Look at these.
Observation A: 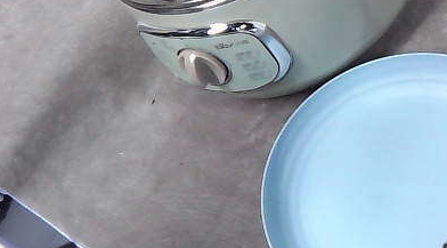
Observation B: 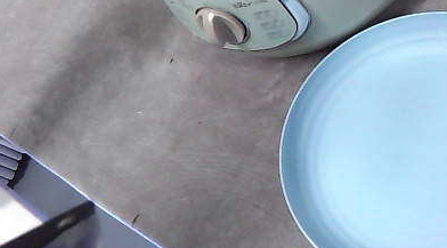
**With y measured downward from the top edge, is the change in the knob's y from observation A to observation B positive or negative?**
negative

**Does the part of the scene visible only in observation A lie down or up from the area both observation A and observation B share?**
up

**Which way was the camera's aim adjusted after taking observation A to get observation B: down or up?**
down

